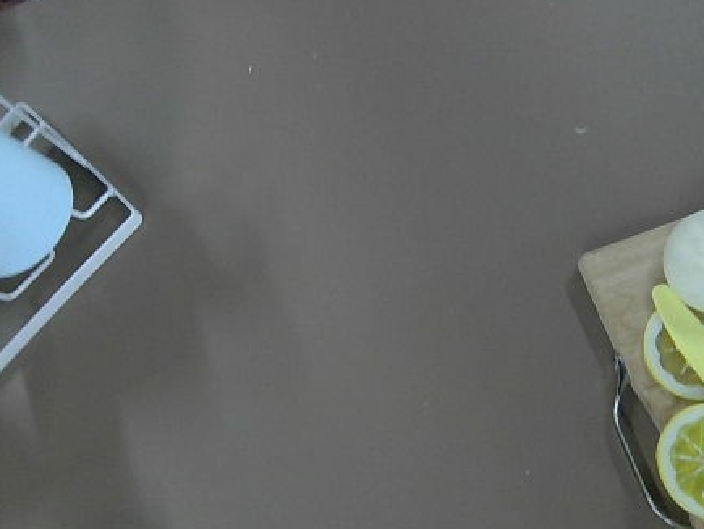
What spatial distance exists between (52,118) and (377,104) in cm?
24.1

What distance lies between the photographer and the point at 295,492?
1.494 feet

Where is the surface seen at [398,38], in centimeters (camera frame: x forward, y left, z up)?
(52.6, -3.3, 15.9)

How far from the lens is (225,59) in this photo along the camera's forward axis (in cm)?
54.4

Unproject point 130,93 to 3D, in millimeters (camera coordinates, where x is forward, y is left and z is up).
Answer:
(550, 161, 125)

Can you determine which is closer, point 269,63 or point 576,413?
point 576,413

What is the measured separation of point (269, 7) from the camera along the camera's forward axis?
0.550m

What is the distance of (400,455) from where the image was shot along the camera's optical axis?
1.479 feet

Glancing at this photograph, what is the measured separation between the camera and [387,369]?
466 millimetres

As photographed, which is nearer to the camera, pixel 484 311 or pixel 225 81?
pixel 484 311

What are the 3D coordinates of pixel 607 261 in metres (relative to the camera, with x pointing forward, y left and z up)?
(0.446, -0.152, 0.002)

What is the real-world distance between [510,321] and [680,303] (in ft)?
0.319

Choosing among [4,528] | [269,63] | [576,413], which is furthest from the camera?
[269,63]

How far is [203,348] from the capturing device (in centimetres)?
48.9

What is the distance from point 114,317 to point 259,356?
105 mm

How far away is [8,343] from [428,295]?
0.279 m

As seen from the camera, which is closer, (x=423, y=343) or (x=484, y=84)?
(x=423, y=343)

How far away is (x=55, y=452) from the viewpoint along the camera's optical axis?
0.487m

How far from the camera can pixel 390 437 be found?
454 millimetres

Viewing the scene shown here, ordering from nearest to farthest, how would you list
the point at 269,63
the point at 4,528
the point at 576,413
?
1. the point at 576,413
2. the point at 4,528
3. the point at 269,63

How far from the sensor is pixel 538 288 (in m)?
0.464

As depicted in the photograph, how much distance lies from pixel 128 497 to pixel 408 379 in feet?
0.618

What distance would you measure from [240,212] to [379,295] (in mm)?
112
